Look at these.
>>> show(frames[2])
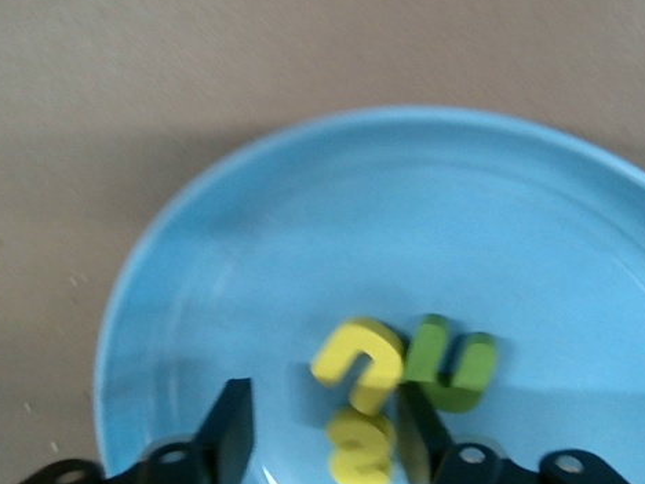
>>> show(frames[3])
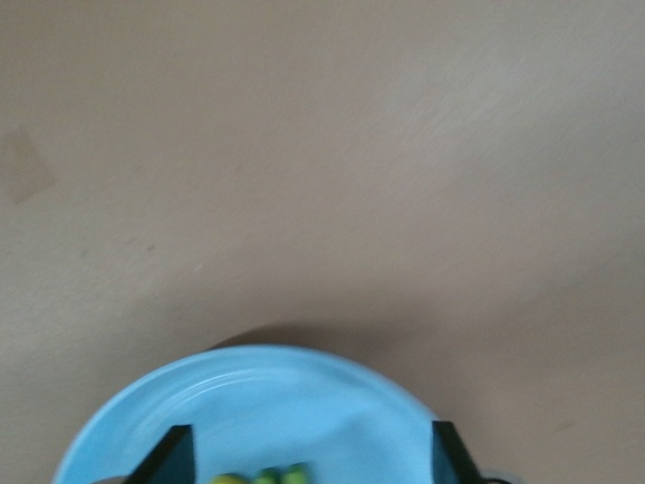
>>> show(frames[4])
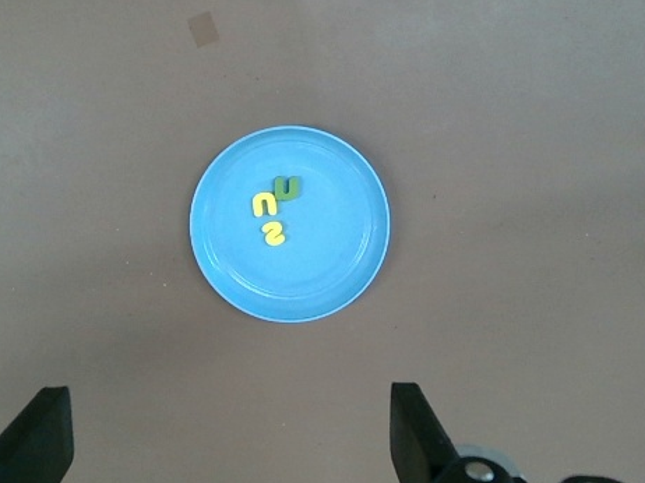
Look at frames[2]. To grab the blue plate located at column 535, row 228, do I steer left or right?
Right
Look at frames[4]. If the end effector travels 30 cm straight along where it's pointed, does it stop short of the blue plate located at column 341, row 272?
Yes
